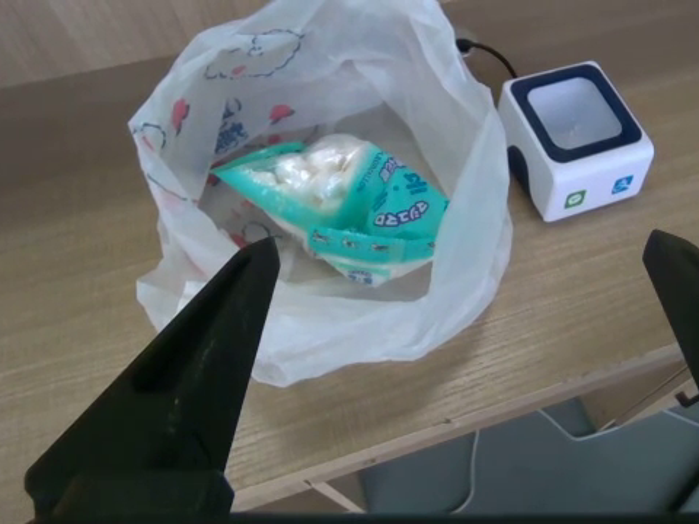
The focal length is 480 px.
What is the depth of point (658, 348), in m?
0.34
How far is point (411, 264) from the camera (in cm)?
32.2
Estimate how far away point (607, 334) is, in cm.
34.9
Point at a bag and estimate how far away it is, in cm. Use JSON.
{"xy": [319, 67], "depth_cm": 42.5}
